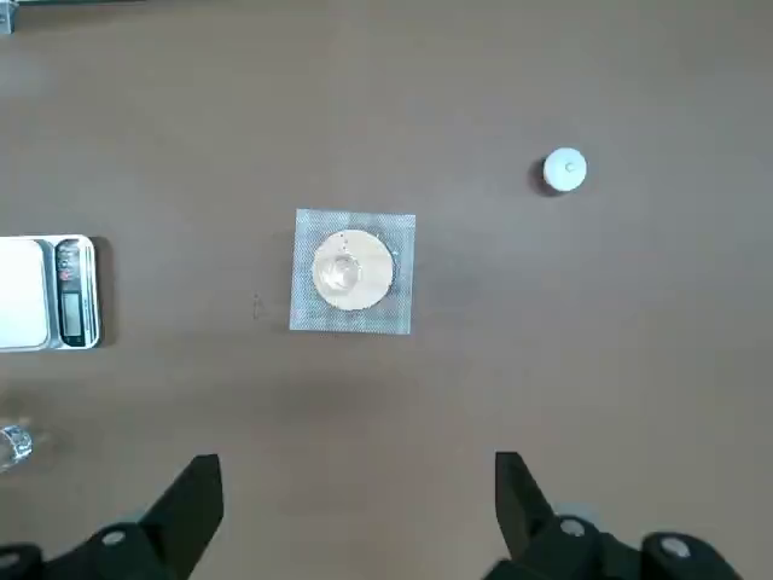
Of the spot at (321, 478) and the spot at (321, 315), the spot at (321, 478) is lower.
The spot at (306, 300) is 120 millimetres above the table.
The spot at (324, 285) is 132 millimetres above the table.
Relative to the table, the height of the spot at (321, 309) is 120 millimetres.
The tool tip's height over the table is 454 millimetres.
